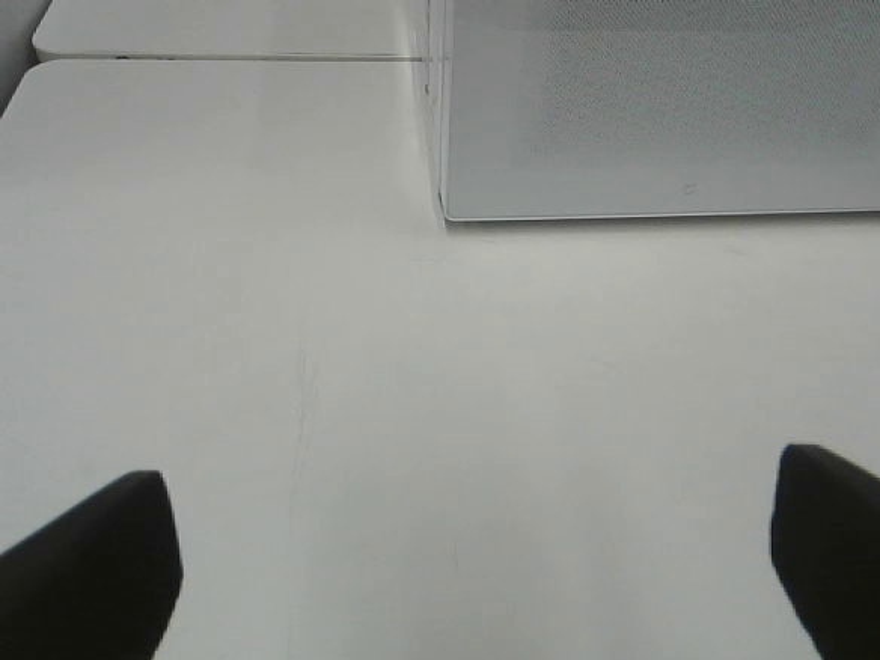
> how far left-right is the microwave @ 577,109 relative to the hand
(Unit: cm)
6.8 cm right
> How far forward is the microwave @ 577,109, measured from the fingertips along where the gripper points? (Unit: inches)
about 15.2 in
